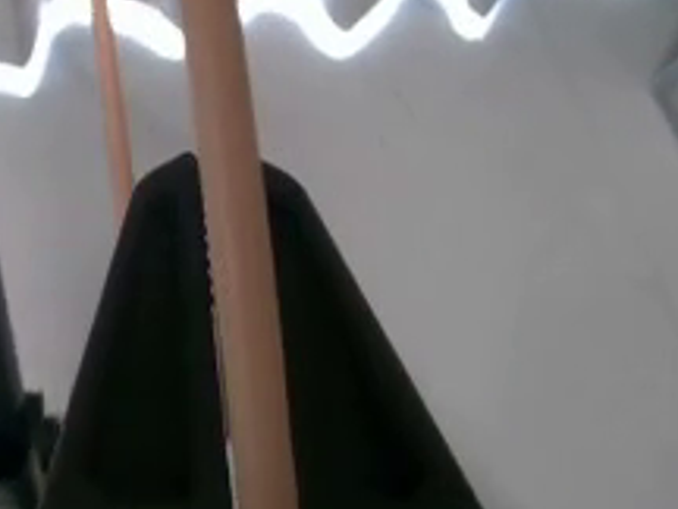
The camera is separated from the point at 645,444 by 123 cm.
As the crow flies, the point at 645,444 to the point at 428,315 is 27 cm.
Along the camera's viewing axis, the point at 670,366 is 128 cm out.
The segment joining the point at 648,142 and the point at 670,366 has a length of 30 cm.
